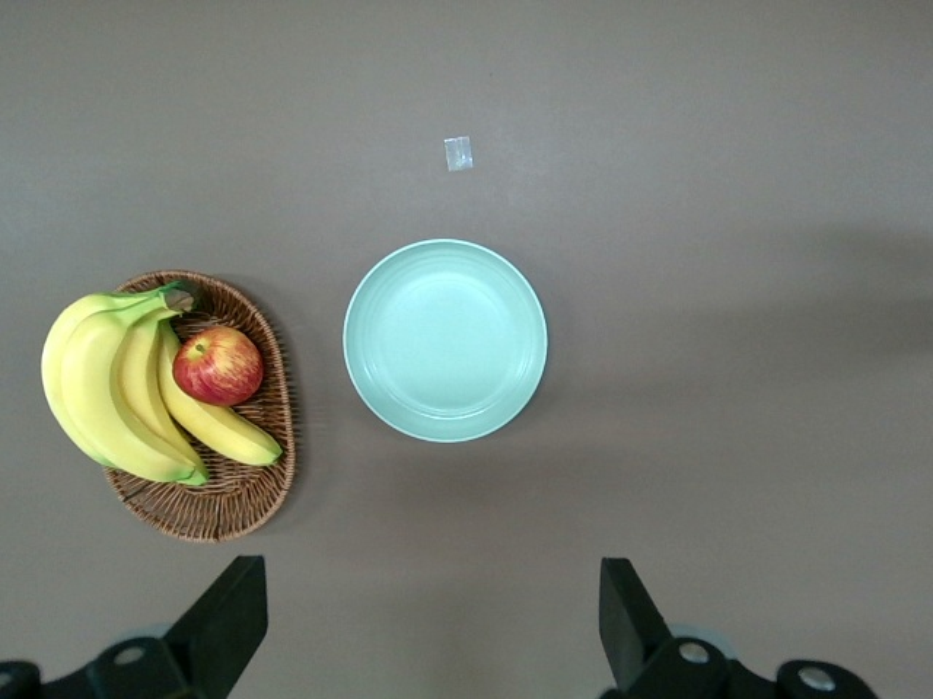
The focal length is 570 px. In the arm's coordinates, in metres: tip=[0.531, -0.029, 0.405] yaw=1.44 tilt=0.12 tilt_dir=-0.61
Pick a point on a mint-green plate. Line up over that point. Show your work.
Mint-green plate: pixel (445, 331)
Spot straight below the gripper: (482, 340)
Offset right in the picture ≈ -0.037 m
Offset up in the picture ≈ 0.009 m
Picture right, in the arm's axes = (cos(yaw), sin(yaw)) = (cos(1.44), sin(1.44)) = (0.130, 0.991)
Picture up, in the arm's axes = (-sin(yaw), cos(yaw)) = (-0.991, 0.130)
Move = offset right × picture right + offset up × picture up = -0.037 × (0.130, 0.991) + 0.009 × (-0.991, 0.130) = (-0.014, -0.035) m
Target = tip + move = (0.531, -0.029) + (-0.014, -0.035) = (0.517, -0.064) m
Distance to move = √((-0.014)² + (-0.035)²) = 0.038 m
Lined up before the move (within 0.02 m)? 0.038 ≥ 0.02, so no
